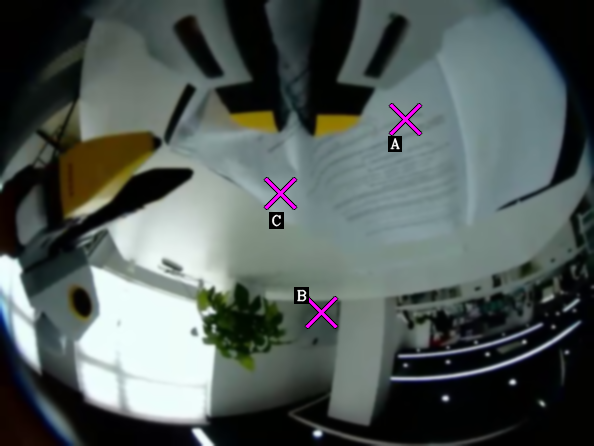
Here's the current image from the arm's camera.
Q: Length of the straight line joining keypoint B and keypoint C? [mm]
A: ~3499 millimetres.
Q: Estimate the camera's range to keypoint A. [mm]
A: ~97 millimetres.
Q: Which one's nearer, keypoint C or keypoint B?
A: Keypoint C.
